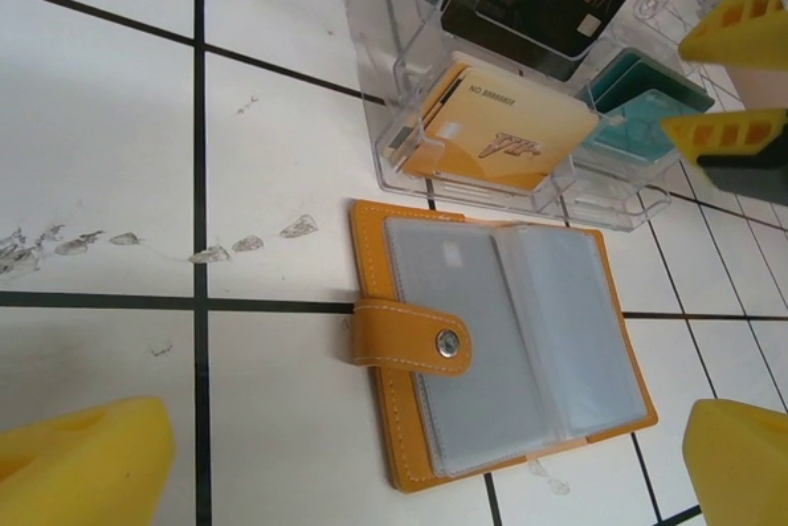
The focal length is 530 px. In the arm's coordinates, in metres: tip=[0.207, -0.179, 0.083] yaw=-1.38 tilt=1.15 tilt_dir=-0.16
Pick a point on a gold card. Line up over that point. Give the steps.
Gold card: at (501, 129)
Where the gripper would land: (261, 472)
Gap right in the image ≈ 0.068 m
Gap up in the image ≈ 0.140 m
Image right, in the arm's axes = (cos(yaw), sin(yaw)) = (cos(-1.38), sin(-1.38)) = (0.190, -0.982)
Image up, in the arm's axes = (-sin(yaw), cos(yaw)) = (0.982, 0.190)
Move = gap right × image right + gap up × image up = 0.068 × (0.190, -0.982) + 0.140 × (0.982, 0.190) = (0.150, -0.040) m
Target = tip + move = (0.207, -0.179) + (0.150, -0.040) = (0.357, -0.219) m
Length of the move = √(0.150² + (-0.040)²) = 0.155 m
Lined up to begin with (within 0.02 m)? 0.155 ≥ 0.02, so no
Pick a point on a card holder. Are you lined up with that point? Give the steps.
Card holder: at (490, 334)
Where the gripper would land: (261, 472)
Gap right in the image ≈ 0.080 m
Gap up in the image ≈ 0.056 m
Image right, in the arm's axes = (cos(yaw), sin(yaw)) = (cos(-1.38), sin(-1.38)) = (0.190, -0.982)
Image up, in the arm's axes = (-sin(yaw), cos(yaw)) = (0.982, 0.190)
Move = gap right × image right + gap up × image up = 0.080 × (0.190, -0.982) + 0.056 × (0.982, 0.190) = (0.070, -0.068) m
Target = tip + move = (0.207, -0.179) + (0.070, -0.068) = (0.277, -0.247) m
Length of the move = √(0.070² + (-0.068)²) = 0.098 m
Lined up (within 0.02 m)? 0.098 ≥ 0.02, so no
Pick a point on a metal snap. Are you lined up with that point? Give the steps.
Metal snap: at (445, 341)
Where the gripper would land: (261, 472)
Gap right in the image ≈ 0.049 m
Gap up in the image ≈ 0.043 m
Image right, in the arm's axes = (cos(yaw), sin(yaw)) = (cos(-1.38), sin(-1.38)) = (0.190, -0.982)
Image up, in the arm's axes = (-sin(yaw), cos(yaw)) = (0.982, 0.190)
Move = gap right × image right + gap up × image up = 0.049 × (0.190, -0.982) + 0.043 × (0.982, 0.190) = (0.052, -0.040) m
Target = tip + move = (0.207, -0.179) + (0.052, -0.040) = (0.259, -0.219) m
Length of the move = √(0.052² + (-0.040)²) = 0.066 m
Lined up (within 0.02 m)? 0.066 ≥ 0.02, so no
